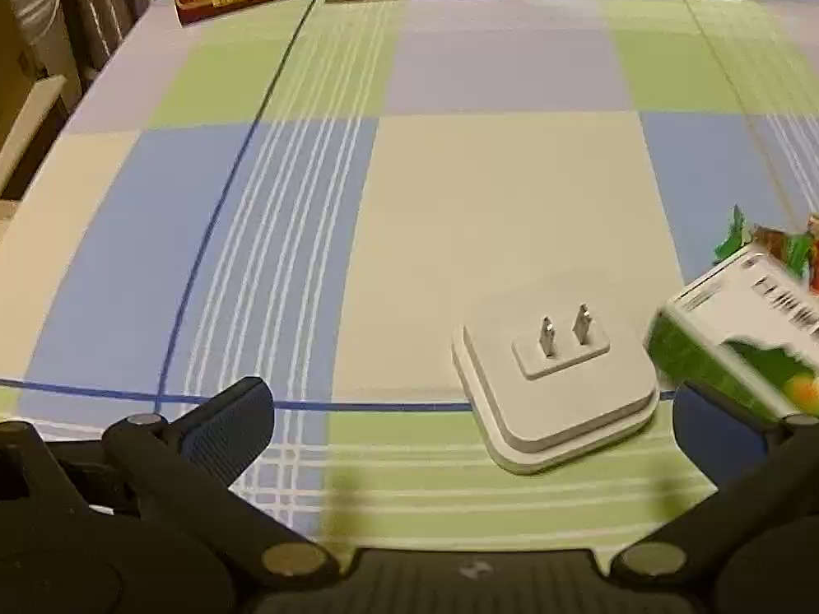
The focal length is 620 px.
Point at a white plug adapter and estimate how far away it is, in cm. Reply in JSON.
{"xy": [556, 374], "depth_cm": 20.5}
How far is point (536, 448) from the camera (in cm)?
19.4
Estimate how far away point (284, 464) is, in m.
0.198
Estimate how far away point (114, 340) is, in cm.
22.9
